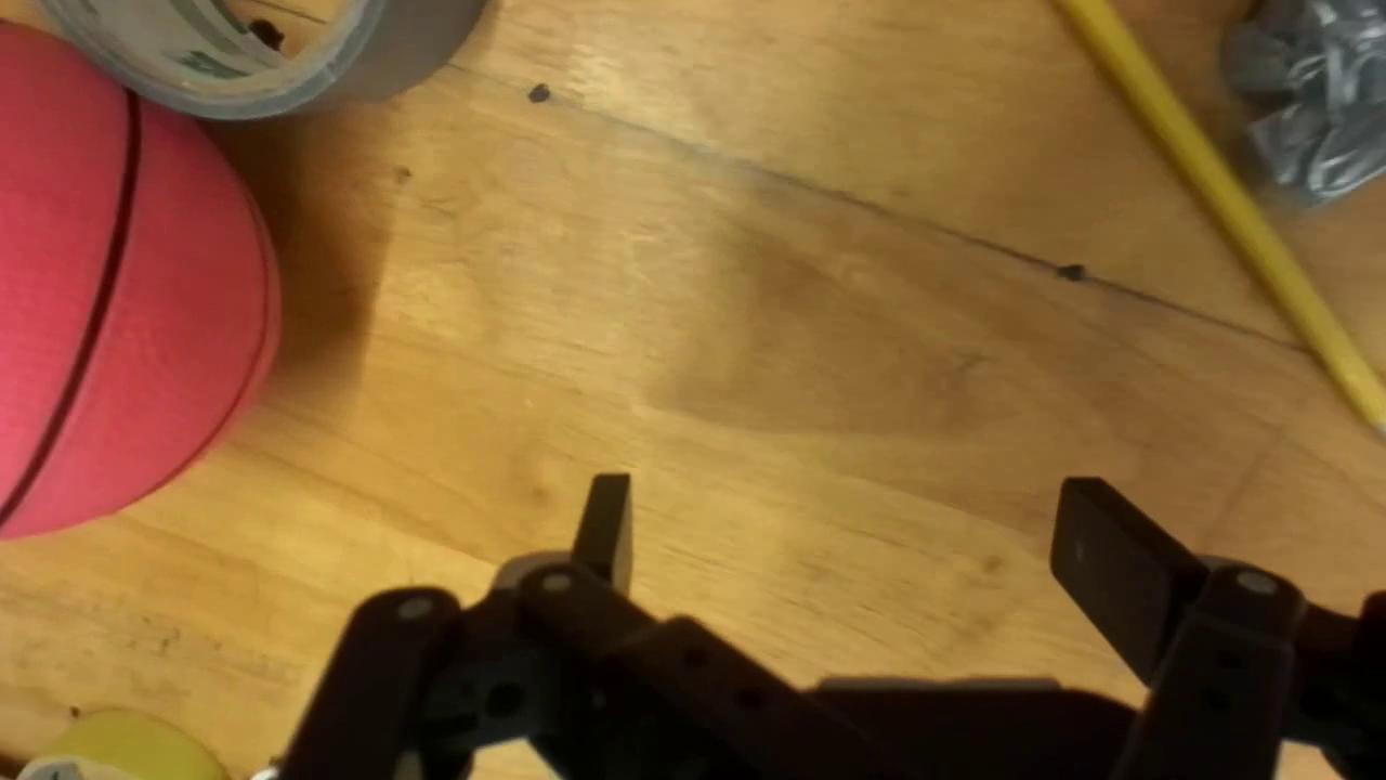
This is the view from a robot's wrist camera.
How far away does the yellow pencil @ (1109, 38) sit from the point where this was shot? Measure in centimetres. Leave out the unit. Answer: 17.6
